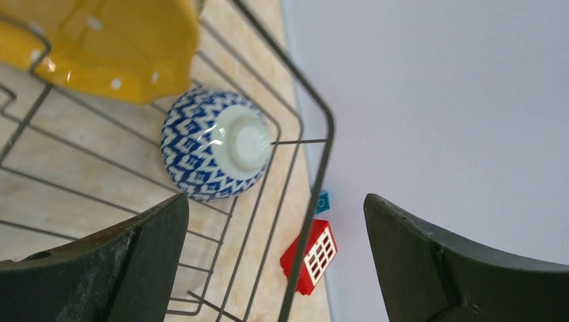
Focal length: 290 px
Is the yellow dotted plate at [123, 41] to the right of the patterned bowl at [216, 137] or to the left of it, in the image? left
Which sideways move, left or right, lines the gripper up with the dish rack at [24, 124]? left
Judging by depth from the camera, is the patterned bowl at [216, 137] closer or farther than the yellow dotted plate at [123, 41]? farther
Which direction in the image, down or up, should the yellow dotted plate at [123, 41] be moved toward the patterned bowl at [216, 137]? down
